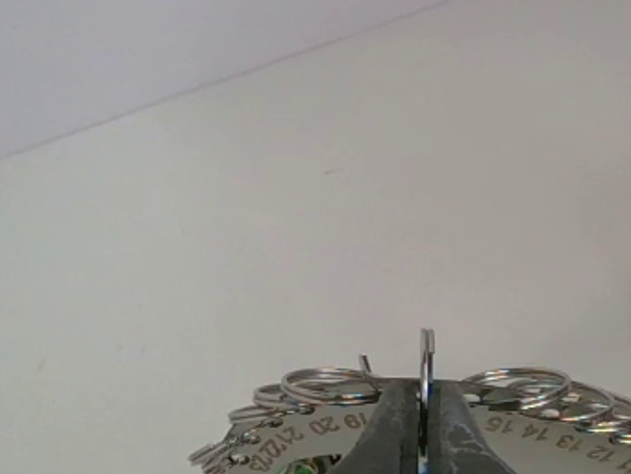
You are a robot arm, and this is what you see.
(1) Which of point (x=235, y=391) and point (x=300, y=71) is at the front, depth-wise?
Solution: Point (x=235, y=391)
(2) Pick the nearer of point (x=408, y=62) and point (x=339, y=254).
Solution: Point (x=339, y=254)
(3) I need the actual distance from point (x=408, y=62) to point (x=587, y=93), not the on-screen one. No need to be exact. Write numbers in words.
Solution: Fifteen centimetres
